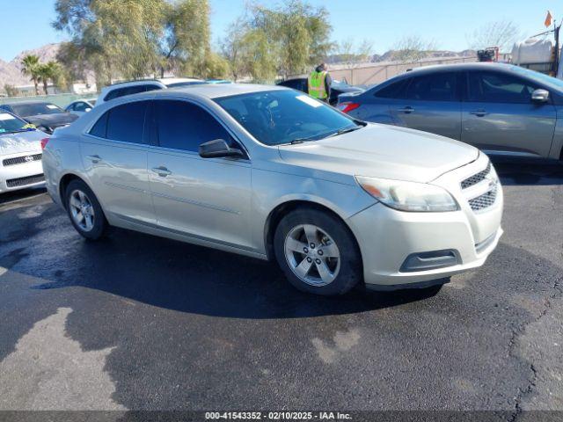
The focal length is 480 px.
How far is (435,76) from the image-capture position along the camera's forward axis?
284 inches

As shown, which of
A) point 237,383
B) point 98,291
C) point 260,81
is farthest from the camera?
point 260,81

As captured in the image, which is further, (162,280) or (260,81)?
(260,81)

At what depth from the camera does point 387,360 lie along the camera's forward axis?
115 inches

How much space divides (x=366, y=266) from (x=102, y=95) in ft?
30.8

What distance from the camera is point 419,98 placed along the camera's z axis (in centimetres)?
733

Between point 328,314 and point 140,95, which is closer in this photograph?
point 328,314

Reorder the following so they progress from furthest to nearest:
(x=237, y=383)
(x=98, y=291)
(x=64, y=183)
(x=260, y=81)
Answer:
(x=260, y=81), (x=64, y=183), (x=98, y=291), (x=237, y=383)

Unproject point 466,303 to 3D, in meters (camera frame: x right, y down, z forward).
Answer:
(1.36, 0.68, 3.51)

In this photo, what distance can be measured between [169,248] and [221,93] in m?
1.76

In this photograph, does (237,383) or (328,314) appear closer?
(237,383)

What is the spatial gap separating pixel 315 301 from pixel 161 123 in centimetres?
224

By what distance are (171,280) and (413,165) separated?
92.3 inches

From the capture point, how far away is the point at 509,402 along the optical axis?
8.21 feet

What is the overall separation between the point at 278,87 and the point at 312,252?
2.07 m

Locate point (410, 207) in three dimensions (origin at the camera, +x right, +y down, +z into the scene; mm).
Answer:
(859, -21, 3188)

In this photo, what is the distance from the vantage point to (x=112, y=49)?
26.7 m

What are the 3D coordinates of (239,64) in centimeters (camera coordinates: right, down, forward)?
(-290, -1018, 3322)

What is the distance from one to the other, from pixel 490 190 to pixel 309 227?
4.58 ft

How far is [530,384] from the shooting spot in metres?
2.62

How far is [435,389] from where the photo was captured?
104 inches

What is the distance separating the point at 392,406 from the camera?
2.55 m

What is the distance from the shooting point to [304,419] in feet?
8.23
